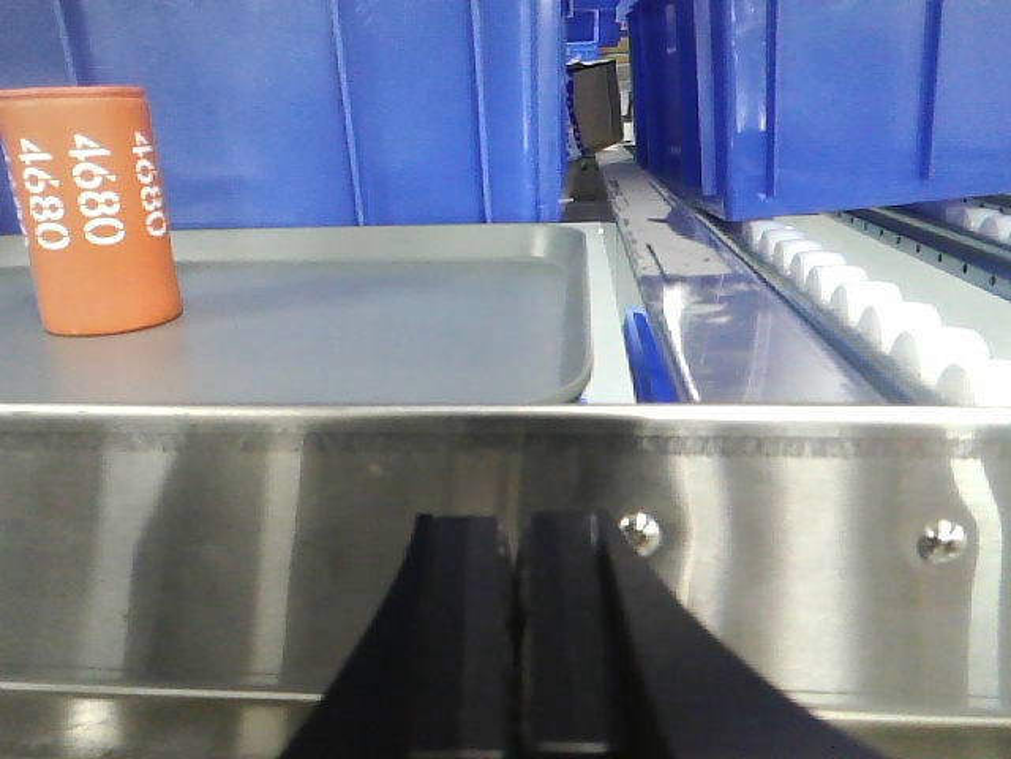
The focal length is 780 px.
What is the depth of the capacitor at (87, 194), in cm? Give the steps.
Physical size ≈ 8.2 cm
Endpoints: (68, 88), (112, 334)
Size in pixels = sqrt((112 - 68)^2 + (334 - 88)^2) = 250 px
Distance = focal length * physical size / size in pixels = 780 * 8.2 / 250 = 25.6 cm
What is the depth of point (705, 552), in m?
0.16
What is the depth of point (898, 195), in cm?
50.6
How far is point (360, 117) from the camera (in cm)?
39.1
